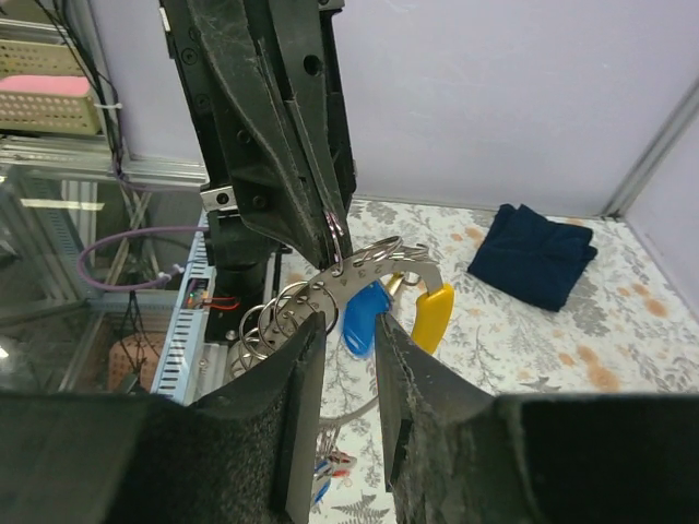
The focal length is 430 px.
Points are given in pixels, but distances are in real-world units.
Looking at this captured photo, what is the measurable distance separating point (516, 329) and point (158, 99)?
0.694m

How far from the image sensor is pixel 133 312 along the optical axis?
57.7cm

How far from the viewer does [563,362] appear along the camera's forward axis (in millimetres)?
617

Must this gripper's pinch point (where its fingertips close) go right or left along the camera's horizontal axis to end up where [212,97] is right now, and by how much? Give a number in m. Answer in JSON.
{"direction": "left", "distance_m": 0.060}

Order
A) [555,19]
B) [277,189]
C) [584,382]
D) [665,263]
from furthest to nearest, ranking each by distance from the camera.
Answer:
[665,263]
[555,19]
[584,382]
[277,189]

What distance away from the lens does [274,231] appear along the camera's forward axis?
0.193 metres

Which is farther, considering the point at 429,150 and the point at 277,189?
the point at 429,150

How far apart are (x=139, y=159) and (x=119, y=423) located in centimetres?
87.7

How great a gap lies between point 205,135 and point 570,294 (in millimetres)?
685

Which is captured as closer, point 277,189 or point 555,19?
point 277,189

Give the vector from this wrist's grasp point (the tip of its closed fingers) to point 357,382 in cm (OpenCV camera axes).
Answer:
(0.6, 13.0, 39.9)

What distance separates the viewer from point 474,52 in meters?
0.697

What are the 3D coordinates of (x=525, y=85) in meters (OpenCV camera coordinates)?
(0.301, -0.316, 0.741)

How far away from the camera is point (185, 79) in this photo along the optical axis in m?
0.181

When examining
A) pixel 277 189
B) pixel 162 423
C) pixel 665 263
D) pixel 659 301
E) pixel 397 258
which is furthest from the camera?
pixel 665 263

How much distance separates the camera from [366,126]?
78.4 centimetres

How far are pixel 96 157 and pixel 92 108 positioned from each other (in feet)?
0.306

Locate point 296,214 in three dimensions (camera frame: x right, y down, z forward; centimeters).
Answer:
(-2.0, -1.9, 15.4)

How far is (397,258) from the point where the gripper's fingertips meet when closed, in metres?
0.029

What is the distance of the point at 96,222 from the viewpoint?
0.690 meters

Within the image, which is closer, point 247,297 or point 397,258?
point 397,258

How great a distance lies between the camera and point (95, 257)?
0.637 meters

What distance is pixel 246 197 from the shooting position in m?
0.201

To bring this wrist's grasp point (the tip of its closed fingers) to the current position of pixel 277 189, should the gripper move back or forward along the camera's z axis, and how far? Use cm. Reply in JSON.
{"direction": "forward", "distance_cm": 3.9}

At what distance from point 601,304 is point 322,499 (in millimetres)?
552

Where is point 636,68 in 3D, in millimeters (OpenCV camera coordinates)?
(487, -342, 727)

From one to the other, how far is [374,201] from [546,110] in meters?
0.355
